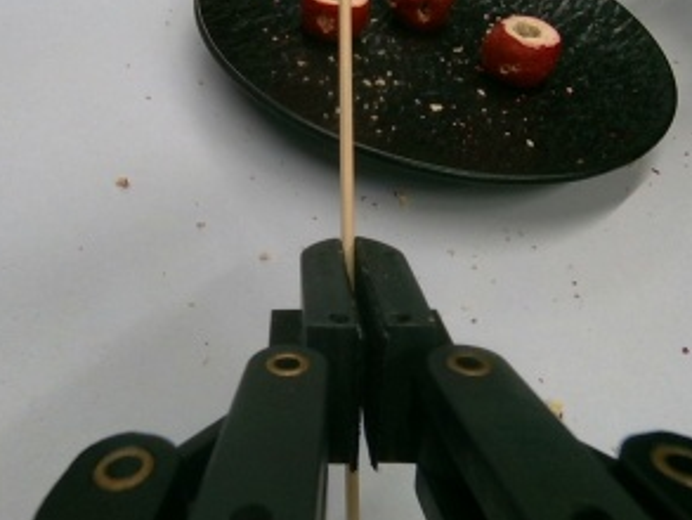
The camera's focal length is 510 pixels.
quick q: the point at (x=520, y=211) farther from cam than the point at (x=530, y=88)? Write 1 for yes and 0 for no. 0
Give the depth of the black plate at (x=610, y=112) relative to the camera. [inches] about 8.5 inches
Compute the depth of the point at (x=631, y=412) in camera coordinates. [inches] about 6.0 inches
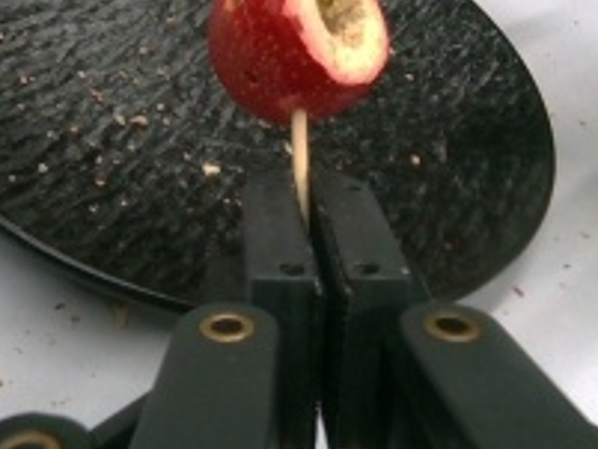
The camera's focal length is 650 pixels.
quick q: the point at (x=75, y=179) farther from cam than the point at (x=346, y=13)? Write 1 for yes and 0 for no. 1
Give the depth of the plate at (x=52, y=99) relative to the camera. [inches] about 6.7 inches
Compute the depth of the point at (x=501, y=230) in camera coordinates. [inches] about 7.1 inches
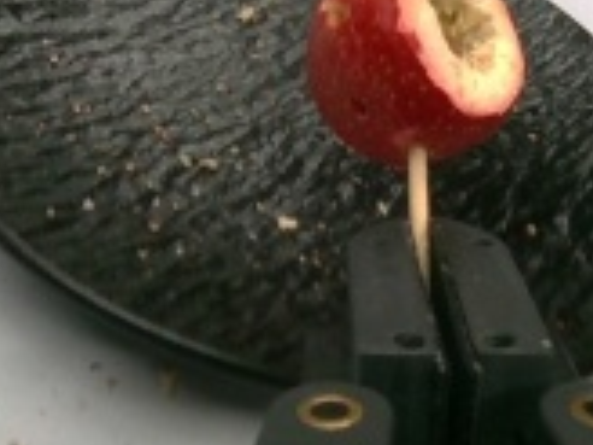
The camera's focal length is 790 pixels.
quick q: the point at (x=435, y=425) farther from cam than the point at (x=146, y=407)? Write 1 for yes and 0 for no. 0
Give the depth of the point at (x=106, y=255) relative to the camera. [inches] about 6.1 inches
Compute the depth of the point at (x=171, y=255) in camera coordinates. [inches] about 6.4 inches
